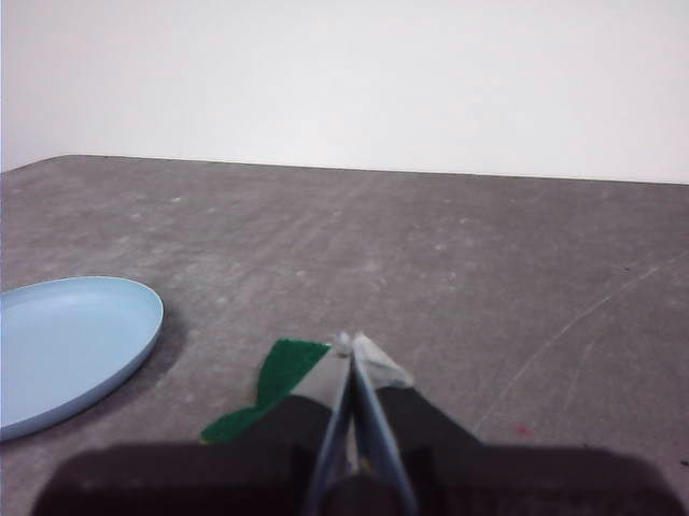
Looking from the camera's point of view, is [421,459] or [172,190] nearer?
[421,459]

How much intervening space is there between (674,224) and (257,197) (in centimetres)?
55.1

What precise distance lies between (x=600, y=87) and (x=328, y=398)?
2.425 ft

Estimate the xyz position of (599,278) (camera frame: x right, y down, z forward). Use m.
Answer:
(0.240, 0.022, 0.476)

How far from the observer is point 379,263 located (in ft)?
1.722

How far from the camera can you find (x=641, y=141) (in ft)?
2.303

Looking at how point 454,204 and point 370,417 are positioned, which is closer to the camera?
point 370,417

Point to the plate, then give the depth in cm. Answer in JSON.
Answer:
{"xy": [68, 342], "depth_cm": 41.1}

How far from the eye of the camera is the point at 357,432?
0.115 meters

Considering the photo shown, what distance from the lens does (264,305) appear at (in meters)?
0.459

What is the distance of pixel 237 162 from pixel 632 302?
0.699 metres

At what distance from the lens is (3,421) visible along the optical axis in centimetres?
33.1

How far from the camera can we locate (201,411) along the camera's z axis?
34.0cm

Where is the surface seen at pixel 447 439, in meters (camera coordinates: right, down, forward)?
(0.016, 0.031, 0.081)

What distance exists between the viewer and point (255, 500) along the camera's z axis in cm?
5.3

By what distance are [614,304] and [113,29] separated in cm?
89.5

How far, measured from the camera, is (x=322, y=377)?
10.4 centimetres

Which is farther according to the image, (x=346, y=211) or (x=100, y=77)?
(x=100, y=77)
